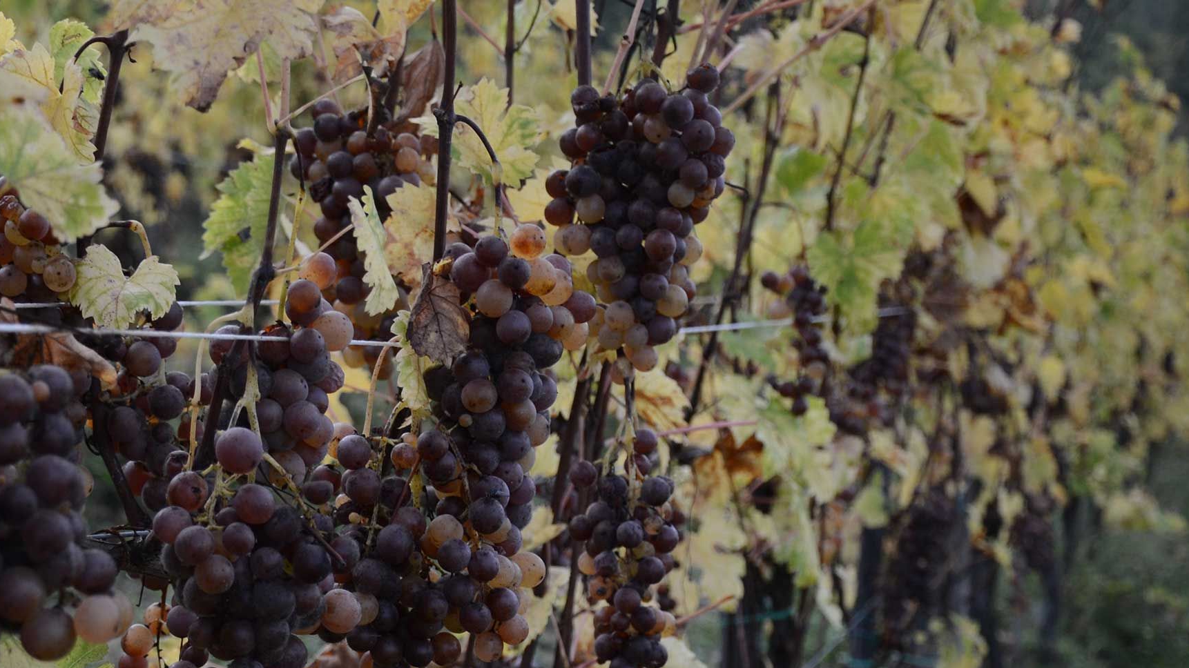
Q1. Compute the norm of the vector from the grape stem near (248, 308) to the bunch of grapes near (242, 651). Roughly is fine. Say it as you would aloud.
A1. twelve centimetres

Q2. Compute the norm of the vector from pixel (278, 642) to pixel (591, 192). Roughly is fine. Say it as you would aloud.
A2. twenty-six centimetres

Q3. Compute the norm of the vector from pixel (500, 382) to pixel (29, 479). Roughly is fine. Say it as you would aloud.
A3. twenty centimetres

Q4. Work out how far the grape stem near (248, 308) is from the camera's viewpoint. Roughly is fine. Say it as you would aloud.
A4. fifty centimetres

